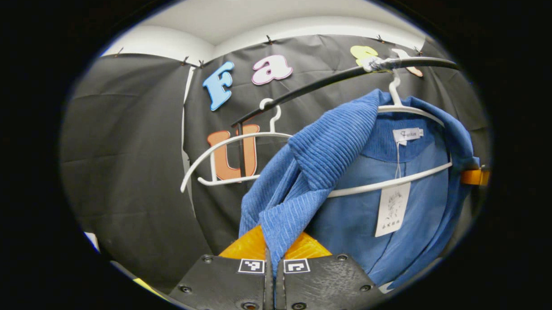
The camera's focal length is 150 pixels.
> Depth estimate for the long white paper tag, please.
Looking through the camera, the long white paper tag is about 0.116 m away.
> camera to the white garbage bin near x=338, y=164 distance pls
I don't see a white garbage bin.
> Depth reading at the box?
I don't see any box in this image.
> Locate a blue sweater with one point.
x=303, y=173
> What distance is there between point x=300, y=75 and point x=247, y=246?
The straight-line distance between point x=300, y=75 and point x=247, y=246 is 0.715 m.
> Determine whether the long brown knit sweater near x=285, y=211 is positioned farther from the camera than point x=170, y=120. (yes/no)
This photo doesn't show any long brown knit sweater.
